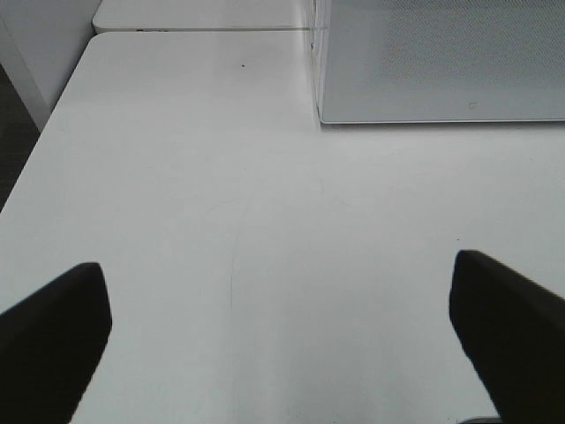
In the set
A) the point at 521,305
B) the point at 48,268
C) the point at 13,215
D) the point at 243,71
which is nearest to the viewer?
the point at 521,305

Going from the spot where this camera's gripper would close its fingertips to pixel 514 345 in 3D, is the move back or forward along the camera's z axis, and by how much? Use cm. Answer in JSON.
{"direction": "back", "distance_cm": 2.6}

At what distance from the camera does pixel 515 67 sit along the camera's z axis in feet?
1.574

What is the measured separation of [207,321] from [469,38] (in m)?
0.381

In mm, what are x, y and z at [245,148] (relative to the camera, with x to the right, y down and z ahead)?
(-42, -53, 526)

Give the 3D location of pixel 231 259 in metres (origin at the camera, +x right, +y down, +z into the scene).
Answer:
(-0.048, 0.065, 0.425)

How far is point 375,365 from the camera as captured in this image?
0.358 m

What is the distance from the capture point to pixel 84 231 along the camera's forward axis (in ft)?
1.472

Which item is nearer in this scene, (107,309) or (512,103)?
(107,309)

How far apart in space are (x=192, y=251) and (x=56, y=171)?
20.2cm

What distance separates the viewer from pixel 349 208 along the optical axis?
0.465 meters

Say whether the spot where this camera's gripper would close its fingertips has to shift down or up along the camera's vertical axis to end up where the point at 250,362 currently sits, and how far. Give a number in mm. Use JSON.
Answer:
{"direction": "down", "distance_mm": 108}

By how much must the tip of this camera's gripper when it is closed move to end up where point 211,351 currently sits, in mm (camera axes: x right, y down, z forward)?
(-58, 101, 246)

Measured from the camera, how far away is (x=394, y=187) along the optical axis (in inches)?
18.98

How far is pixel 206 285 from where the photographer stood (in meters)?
0.407

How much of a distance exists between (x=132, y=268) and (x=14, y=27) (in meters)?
0.322

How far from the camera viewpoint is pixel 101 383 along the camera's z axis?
13.81 inches

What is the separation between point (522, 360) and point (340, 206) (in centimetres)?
37.5

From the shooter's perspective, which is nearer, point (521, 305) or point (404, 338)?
point (521, 305)

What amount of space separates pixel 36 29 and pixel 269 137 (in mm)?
323

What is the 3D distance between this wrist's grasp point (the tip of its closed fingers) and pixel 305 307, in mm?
281

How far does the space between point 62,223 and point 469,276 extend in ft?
1.445

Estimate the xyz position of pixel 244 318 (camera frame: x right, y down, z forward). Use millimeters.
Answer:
(-32, 111, 385)

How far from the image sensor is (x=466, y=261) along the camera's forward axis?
0.372ft

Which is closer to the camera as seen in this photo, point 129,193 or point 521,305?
point 521,305

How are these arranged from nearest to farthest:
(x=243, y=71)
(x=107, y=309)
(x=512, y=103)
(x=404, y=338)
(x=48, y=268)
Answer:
(x=107, y=309), (x=404, y=338), (x=48, y=268), (x=512, y=103), (x=243, y=71)

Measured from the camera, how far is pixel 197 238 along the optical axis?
44.1cm
